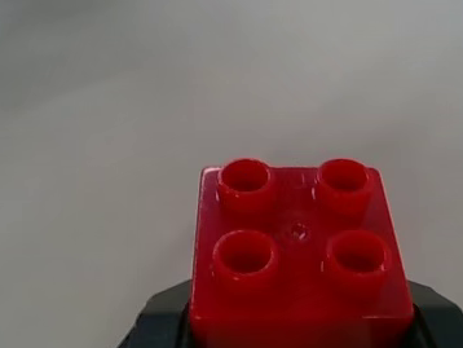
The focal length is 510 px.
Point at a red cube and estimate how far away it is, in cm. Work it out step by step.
Location: (303, 309)
Edge pixels: (192, 289), (408, 289)
Apparent size = 408 - 192 = 216 px
Physical size ≈ 3.1 cm
Depth = focal length * physical size / apparent size = 510 * 3.1 / 216 = 7.3 cm
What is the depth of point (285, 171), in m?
0.09
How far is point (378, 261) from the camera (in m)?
0.07
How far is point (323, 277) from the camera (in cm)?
7.5
